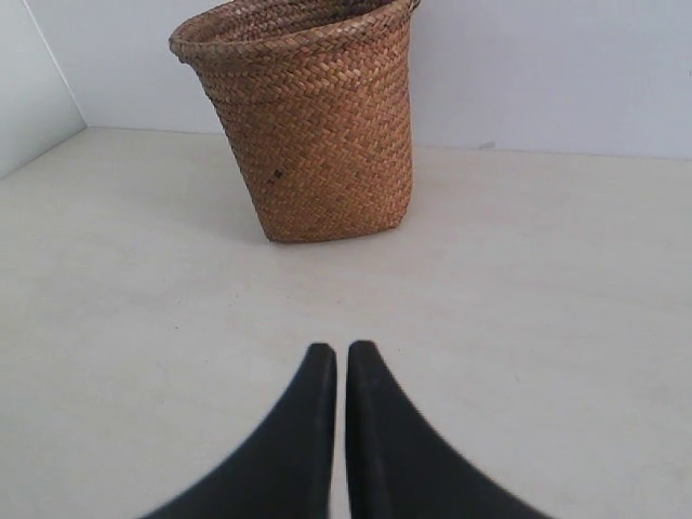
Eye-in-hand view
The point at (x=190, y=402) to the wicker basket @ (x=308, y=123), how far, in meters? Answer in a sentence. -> The direct distance between the point at (x=190, y=402) and the wicker basket @ (x=308, y=123) works out to 0.273 m.
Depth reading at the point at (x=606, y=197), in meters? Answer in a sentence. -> From the viewpoint of this photo, the point at (x=606, y=197) is 0.581 m away.
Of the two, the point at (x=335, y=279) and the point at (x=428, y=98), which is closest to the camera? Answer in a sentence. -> Between the point at (x=335, y=279) and the point at (x=428, y=98), the one that comes first in depth is the point at (x=335, y=279).
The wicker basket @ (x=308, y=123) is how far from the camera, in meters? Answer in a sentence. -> From the lens, the wicker basket @ (x=308, y=123) is about 0.505 m away.
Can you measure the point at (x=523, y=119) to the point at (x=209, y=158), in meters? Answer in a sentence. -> The Euclidean distance from the point at (x=523, y=119) to the point at (x=209, y=158) measures 0.488 m.
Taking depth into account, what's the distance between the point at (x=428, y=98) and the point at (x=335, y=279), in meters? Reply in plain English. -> Straight-line distance, the point at (x=428, y=98) to the point at (x=335, y=279): 0.293 m.
